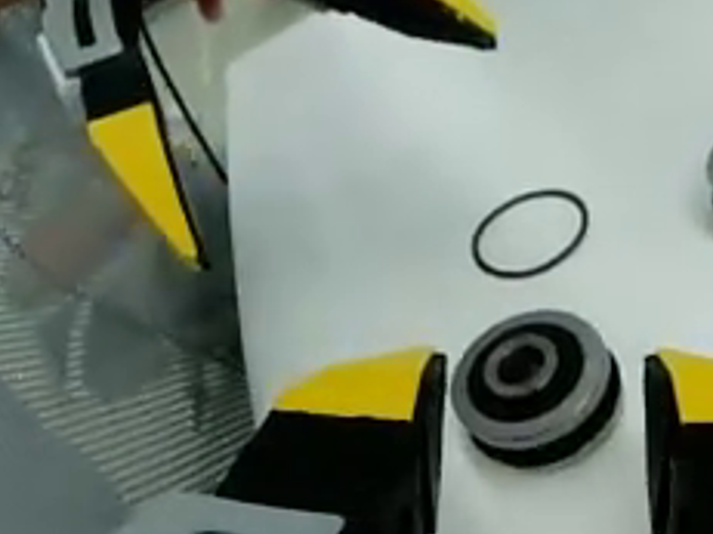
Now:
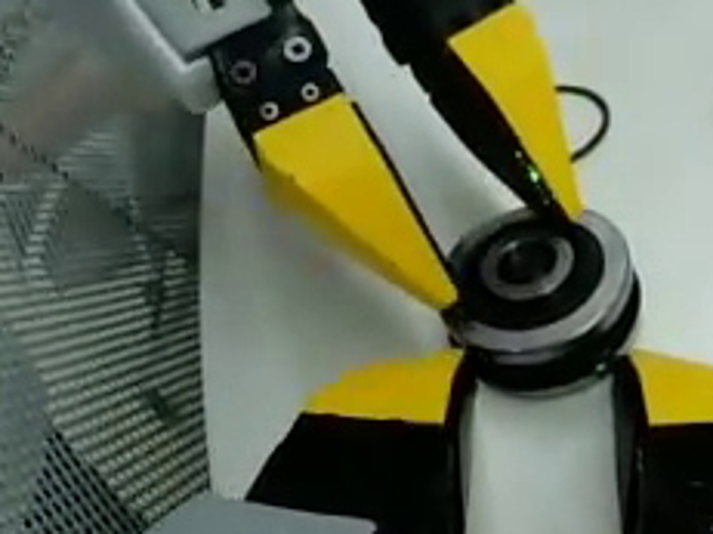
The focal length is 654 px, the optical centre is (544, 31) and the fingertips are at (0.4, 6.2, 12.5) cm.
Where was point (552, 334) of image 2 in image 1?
[546, 421]
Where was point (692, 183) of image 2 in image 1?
[664, 271]
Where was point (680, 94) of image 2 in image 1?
[648, 184]
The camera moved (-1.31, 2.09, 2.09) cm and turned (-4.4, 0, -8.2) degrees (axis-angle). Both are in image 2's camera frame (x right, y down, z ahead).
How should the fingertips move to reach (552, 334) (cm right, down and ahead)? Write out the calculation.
In image 1: (546, 421)
Lens distortion: too large to triangulate
Depth by eye ≈ 11.2 cm
Right of the camera ≈ 0.1 cm
Down from the camera ≈ 5.6 cm
Offset = (right, down, depth) - fingertips = (0.1, 5.6, 11.2) - (0.4, 6.2, 12.5) = (-0.3, -0.6, -1.3) cm
Would the fingertips close on that exact spot? yes
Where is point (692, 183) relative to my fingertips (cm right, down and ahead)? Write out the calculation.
In image 1: (664, 271)
Lens distortion: significant, but it mostly cancels in the depth
Corrected for the turn = (664, 271) rotated by (4.4, 0, 8.2) degrees = (630, 230)
Shift in x = 630 - 692 = -62 px
Pixels from centre = 630 - 544 = 86 px
Depth = (focal length * move right - pixels from centre * move ahead) / shift = (654 * (-1.31) - 86 * 2.09) / (-62) = (-856.74 - 179.74) / (-62) = -1036.48 / (-62) = 16.7 cm
Right of the camera = (x - centre x) * depth / focal length = (692 - 544) * 16.7 / 654 = 3.8 cm
Down from the camera = (y - centre y) * depth / focal length = (183 - 31) * 16.7 / 654 = 3.9 cm
Offset = (right, down, depth) - fingertips = (3.8, 3.9, 16.7) - (0.4, 6.2, 12.5) = (3.4, -2.3, 4.2) cm
Would the fingertips close on that exact spot? no
